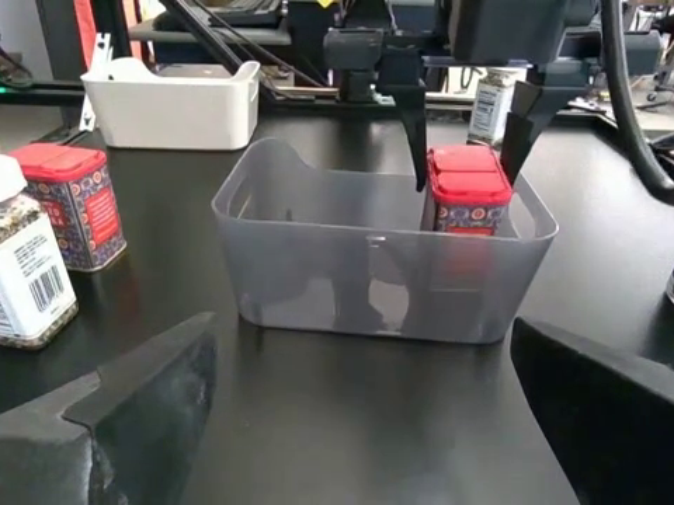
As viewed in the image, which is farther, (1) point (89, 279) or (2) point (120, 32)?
(2) point (120, 32)

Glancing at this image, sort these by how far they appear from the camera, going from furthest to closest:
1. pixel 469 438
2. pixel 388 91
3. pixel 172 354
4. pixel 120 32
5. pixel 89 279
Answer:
pixel 120 32 → pixel 89 279 → pixel 388 91 → pixel 469 438 → pixel 172 354

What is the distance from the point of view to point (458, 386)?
276 mm

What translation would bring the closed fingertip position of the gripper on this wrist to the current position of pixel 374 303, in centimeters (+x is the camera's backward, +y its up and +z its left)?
(-18.2, -1.4, -1.5)

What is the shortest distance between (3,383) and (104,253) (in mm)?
121

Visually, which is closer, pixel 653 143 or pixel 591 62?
pixel 591 62

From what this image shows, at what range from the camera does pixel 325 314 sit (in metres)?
0.301

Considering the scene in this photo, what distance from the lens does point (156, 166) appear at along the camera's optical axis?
542 millimetres

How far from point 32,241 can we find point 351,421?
8.22 inches

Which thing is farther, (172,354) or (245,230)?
(245,230)

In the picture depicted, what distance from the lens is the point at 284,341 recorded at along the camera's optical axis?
0.987ft

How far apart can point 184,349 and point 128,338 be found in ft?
0.772

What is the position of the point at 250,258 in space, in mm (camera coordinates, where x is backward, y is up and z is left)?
(-276, -4, 53)

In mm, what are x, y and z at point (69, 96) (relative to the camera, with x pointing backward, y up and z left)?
(-802, 281, 481)

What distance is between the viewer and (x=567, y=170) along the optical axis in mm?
573

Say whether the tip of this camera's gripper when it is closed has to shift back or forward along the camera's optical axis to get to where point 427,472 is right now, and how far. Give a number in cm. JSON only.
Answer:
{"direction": "forward", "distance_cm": 11.9}

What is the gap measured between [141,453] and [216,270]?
296 millimetres

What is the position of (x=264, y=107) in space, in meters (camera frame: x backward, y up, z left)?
(-0.762, 0.243, 0.122)

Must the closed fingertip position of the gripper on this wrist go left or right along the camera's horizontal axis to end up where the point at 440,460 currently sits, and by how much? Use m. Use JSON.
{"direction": "right", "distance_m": 0.045}

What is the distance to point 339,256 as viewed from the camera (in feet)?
0.879

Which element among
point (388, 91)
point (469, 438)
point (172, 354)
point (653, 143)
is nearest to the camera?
point (172, 354)

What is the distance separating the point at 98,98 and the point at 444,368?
1.697 feet

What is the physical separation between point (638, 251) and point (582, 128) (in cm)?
38.7

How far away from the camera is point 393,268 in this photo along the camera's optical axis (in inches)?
10.67

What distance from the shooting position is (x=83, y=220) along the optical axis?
1.074ft

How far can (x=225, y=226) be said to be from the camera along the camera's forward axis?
0.862 ft

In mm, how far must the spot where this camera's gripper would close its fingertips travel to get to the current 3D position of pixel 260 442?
158
